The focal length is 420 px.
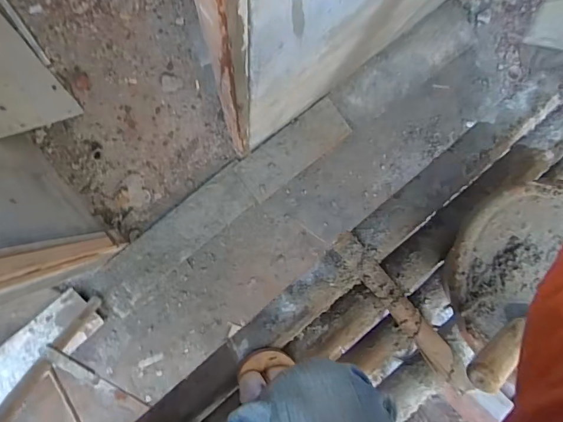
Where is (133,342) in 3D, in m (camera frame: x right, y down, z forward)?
(-0.907, 0.805, 2.554)

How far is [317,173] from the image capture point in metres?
2.584

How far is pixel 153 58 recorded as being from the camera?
243.8cm

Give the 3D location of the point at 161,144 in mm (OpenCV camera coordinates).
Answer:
(-713, -394, 2473)

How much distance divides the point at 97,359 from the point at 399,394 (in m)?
2.333

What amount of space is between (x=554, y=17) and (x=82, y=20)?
2.655 meters

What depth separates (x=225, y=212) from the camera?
2.504 meters

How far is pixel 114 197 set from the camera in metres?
2.437

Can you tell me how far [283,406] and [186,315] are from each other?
7.836 feet

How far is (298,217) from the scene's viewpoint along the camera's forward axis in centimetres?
259.6

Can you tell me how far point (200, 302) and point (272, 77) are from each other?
1715mm

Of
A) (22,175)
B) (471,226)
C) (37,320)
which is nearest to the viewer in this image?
(471,226)

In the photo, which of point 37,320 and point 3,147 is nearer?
point 3,147

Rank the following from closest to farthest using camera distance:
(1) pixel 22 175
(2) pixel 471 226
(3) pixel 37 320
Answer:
(2) pixel 471 226
(1) pixel 22 175
(3) pixel 37 320

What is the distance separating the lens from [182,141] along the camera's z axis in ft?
8.151

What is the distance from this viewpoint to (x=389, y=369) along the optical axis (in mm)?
688

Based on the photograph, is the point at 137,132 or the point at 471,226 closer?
the point at 471,226

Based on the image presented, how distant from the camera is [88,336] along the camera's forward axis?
7.938ft

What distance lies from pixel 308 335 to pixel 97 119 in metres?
2.219

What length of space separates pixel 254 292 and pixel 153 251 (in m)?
0.655

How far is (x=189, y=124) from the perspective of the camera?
2481 millimetres

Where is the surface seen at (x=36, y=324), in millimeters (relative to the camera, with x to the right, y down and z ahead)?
(-1372, 637, 2337)

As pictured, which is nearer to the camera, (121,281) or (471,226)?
(471,226)
